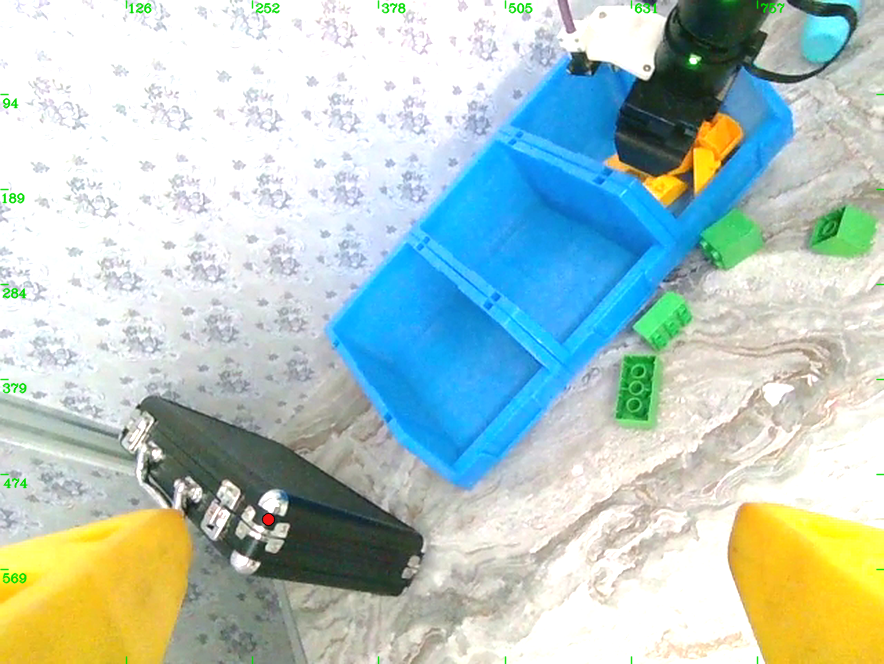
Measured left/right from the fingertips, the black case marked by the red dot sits 0.138 meters left.
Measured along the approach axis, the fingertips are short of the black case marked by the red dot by 0.231 meters.
